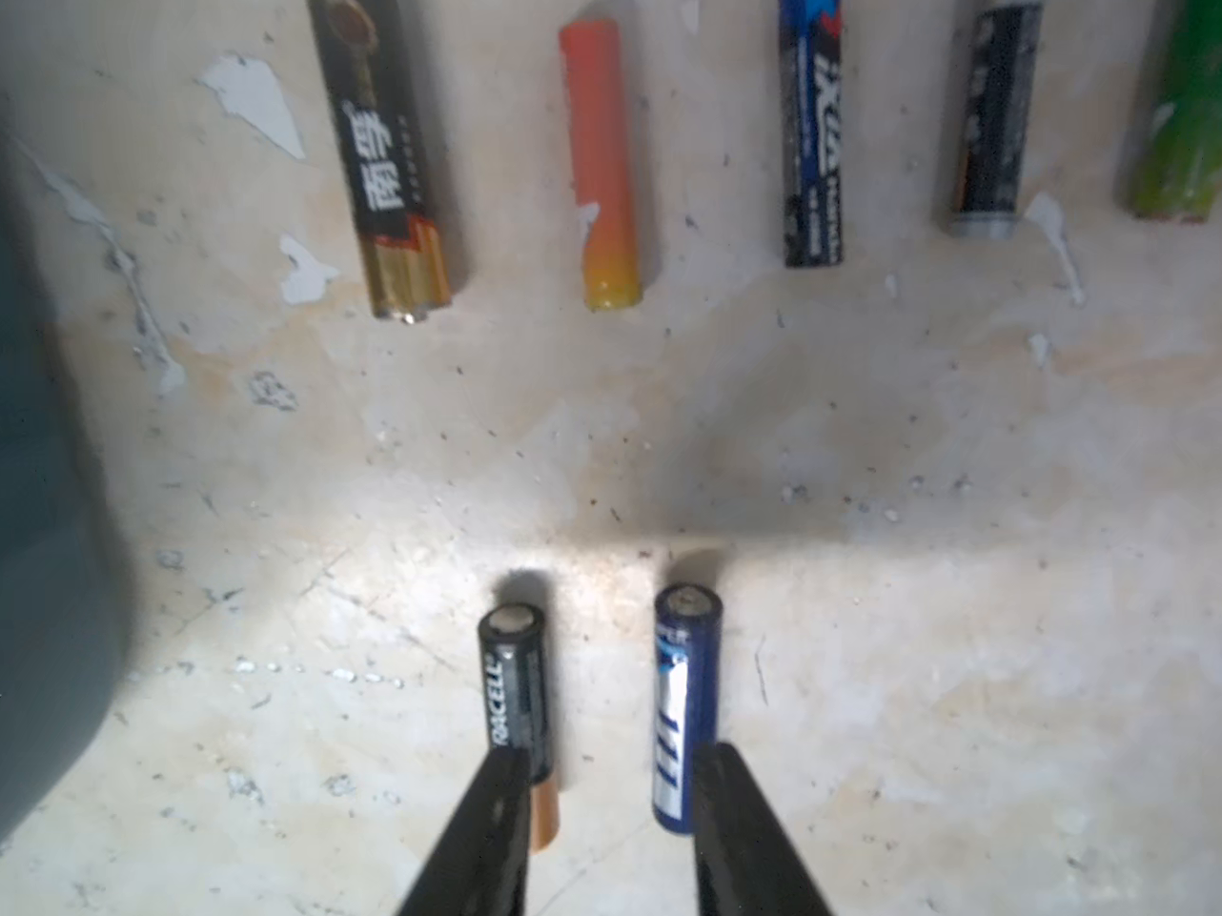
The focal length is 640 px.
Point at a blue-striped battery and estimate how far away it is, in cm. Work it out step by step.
Position in the image: (687, 609)
Edges: (686, 833), (688, 584)
Size in pixels = √((688 - 686)² + (833 - 584)²) = 249 px
Physical size ≈ 4.9 cm
Distance from the camera = focal length · physical size / size in pixels = 640 · 4.9 / 249 = 12.6 cm
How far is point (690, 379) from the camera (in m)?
0.123
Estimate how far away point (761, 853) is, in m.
0.071
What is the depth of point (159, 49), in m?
0.114
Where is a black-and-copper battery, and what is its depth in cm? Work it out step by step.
Position in the image: (356, 26)
Edges: (342, 158), (422, 143)
Size in pixels = √((422 - 342)² + (158 - 143)²) = 81 px
Physical size ≈ 1.3 cm
Distance from the camera = focal length · physical size / size in pixels = 640 · 1.3 / 81 = 10.3 cm
